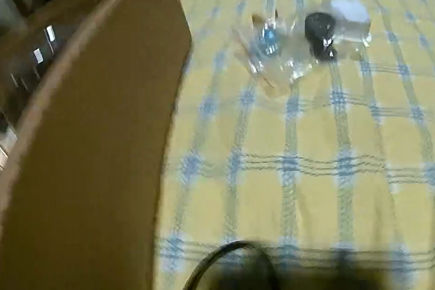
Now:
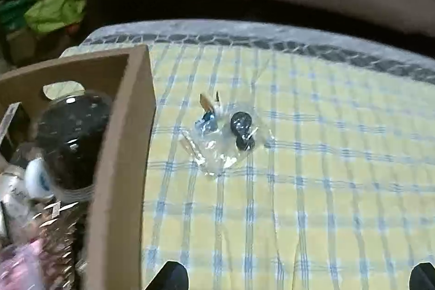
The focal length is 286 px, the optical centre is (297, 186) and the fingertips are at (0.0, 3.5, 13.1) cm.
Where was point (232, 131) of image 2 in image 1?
[306, 35]
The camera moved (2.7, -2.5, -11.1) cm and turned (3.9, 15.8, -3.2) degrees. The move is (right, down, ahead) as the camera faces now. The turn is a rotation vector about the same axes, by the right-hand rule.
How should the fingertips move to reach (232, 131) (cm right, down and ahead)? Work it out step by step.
Same point in image 1: (306, 35)
Lens distortion: too large to triangulate
Depth by eye ~ 30.5 cm
Right of the camera ~ -7.2 cm
Down from the camera ~ -6.0 cm
Offset = (right, down, depth) - fingertips = (-7.2, -6.0, 30.5) - (0.0, 3.5, 13.1) = (-7.2, -9.5, 17.4) cm
Between the fingers? no
